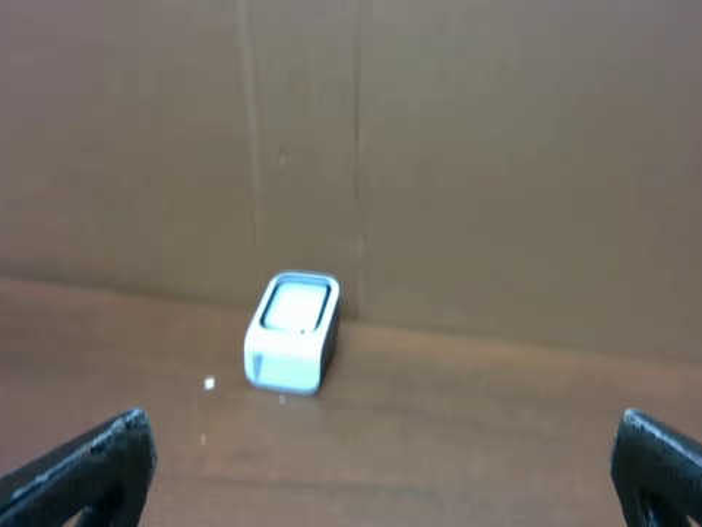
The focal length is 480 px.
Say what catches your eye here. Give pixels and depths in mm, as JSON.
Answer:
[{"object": "cardboard wall", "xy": [503, 147], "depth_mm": 532}]

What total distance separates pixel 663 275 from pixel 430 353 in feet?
0.96

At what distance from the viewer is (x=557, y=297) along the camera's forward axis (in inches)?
23.03

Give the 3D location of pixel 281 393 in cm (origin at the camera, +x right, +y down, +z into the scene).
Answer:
(-7.8, 14.7, 54.4)

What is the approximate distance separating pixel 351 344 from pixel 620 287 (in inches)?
13.54

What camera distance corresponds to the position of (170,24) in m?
0.58

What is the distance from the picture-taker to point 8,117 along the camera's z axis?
70.2cm

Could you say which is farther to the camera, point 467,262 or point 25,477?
point 467,262

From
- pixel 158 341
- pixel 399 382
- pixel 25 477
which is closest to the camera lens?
pixel 25 477

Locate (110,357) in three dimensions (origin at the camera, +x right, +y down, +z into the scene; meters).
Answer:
(-0.301, 0.118, 0.612)

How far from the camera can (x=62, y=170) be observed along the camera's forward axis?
2.341 ft

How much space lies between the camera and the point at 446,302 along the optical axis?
0.63 m

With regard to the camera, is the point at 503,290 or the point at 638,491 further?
the point at 503,290

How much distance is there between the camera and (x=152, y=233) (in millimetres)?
715

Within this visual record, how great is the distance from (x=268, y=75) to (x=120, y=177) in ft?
0.91

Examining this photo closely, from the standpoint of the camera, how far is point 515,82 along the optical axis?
50.3 cm

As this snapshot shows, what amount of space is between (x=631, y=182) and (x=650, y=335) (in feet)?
0.67

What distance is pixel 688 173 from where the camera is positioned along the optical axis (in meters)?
0.49
